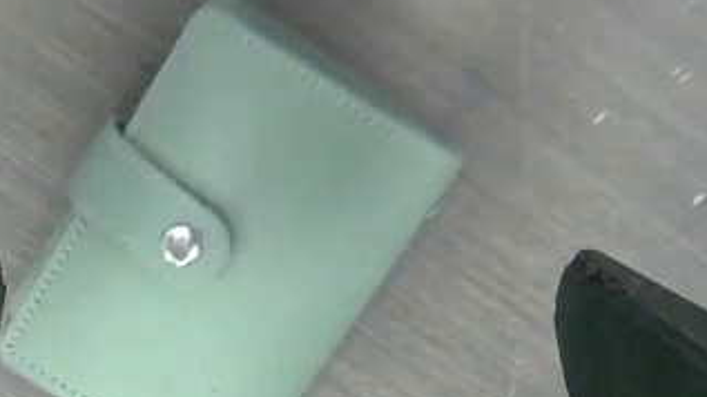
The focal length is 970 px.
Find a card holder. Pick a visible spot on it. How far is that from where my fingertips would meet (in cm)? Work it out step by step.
Where the fingertips would meet: at (269, 272), depth ≈ 14.9 cm
Card holder: at (264, 186), depth ≈ 23.2 cm
Ahead = object depth - fingertip depth = 23.2 - 14.9 = 8.3 cm
Right of the fingertips ≈ -0.3 cm
Down from the fingertips ≈ -1.0 cm
Straight-line distance = √(ahead² + right² + down²) = √(8.3² + (-0.3)² + (-1.0)²) = 8.4 cm
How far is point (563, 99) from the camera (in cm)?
24.9
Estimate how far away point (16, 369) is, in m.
0.243
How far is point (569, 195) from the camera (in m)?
0.253
